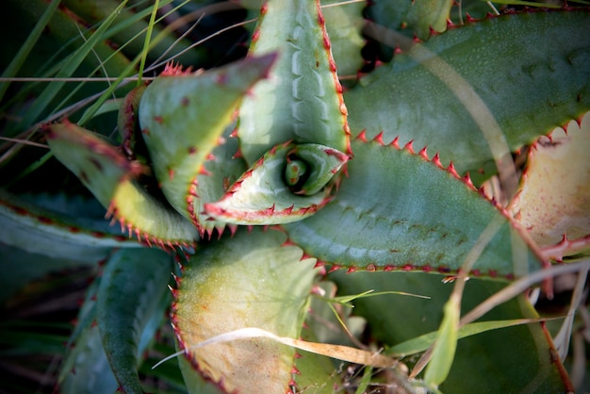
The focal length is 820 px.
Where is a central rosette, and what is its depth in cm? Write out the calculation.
Pixel: (280, 186)
Edges: (210, 216), (346, 155)
Size in the image = √((346 - 210)² + (216 - 155)²) = 149 px
Real size ≈ 10.0 cm
Depth = focal length × real size / size in the image = 820 × 10.0 / 149 = 55.0 cm
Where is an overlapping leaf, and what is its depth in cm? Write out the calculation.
Pixel: (406, 219)
Edges: (286, 226), (538, 262)
Size in the image = √((538 - 286)² + (262 - 226)²) = 255 px
Real size ≈ 17.0 cm
Depth = focal length × real size / size in the image = 820 × 17.0 / 255 = 54.7 cm
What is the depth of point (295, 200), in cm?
56.9
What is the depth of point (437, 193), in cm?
53.2
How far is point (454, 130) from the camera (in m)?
0.60
